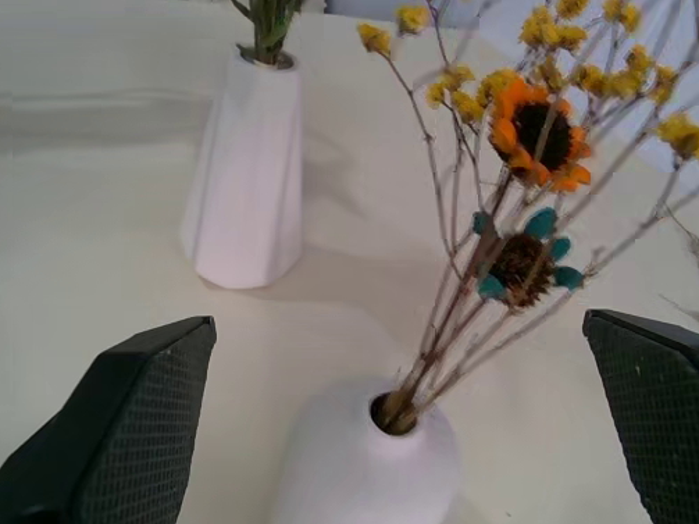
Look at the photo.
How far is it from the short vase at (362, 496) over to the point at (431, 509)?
2.7 cm
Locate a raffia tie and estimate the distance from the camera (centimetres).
No raffia tie in this image
